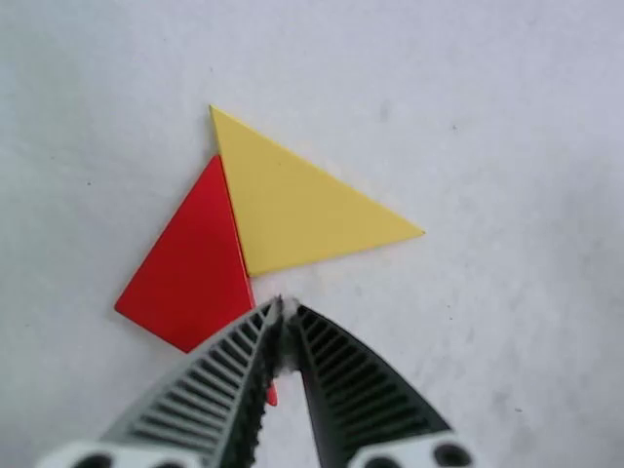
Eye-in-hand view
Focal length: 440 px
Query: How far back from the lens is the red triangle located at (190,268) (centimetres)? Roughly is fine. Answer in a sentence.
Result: In this image, the depth of the red triangle located at (190,268) is roughly 16 cm.
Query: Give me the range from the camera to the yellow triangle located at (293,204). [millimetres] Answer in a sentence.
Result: In this image, the depth of the yellow triangle located at (293,204) is roughly 156 mm.
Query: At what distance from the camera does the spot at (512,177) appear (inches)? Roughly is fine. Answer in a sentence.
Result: The spot at (512,177) is at a depth of 6 in.
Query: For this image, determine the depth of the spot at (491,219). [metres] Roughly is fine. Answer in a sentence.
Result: The spot at (491,219) has a depth from the camera of 0.16 m.
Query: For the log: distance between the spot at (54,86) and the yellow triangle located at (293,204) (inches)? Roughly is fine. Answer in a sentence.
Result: The real-world distance between the spot at (54,86) and the yellow triangle located at (293,204) is approximately 4 in.
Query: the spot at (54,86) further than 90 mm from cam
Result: Yes.
